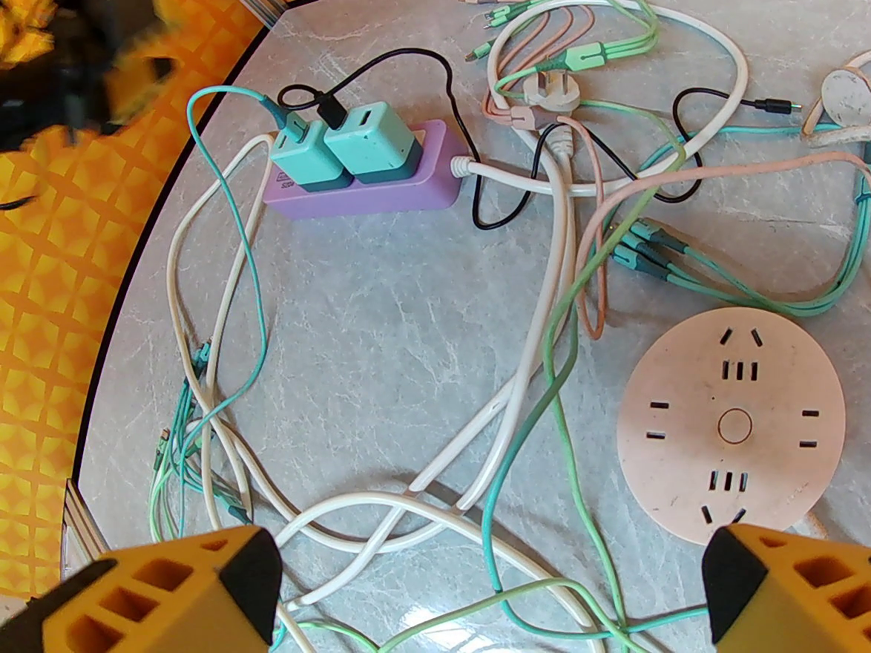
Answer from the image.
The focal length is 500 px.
From the wrist camera's view, if the gripper slides left, is it moving away from or toward the round pink socket seen at (729, 423)?
Away from.
Taking error as where the robot ended minus where it should be, in image x increasing rightward: if it should be at the round pink socket seen at (729, 423) but ended at the purple power strip seen at (362, 188), is the error negative or positive?
Negative.
If the picture were flipped upside down, would the purple power strip seen at (362, 188) be below the round pink socket seen at (729, 423)?
Yes.
If a second camera were placed far out along the first camera's view direction, facing back at it, which object would it see as closer, the round pink socket seen at (729, 423) or the purple power strip seen at (362, 188)?
The purple power strip.
